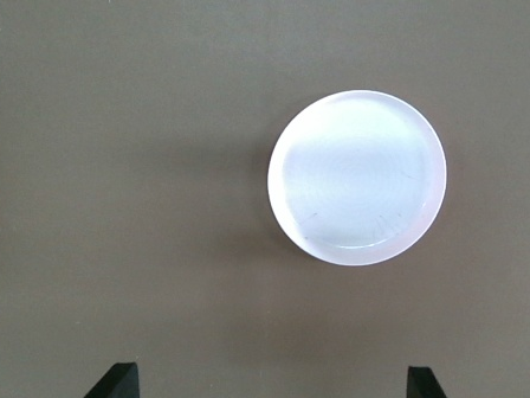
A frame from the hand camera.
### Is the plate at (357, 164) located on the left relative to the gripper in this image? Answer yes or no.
No.

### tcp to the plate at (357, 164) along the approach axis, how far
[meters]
0.321 m.

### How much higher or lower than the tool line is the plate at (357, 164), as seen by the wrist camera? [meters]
0.071 m up.

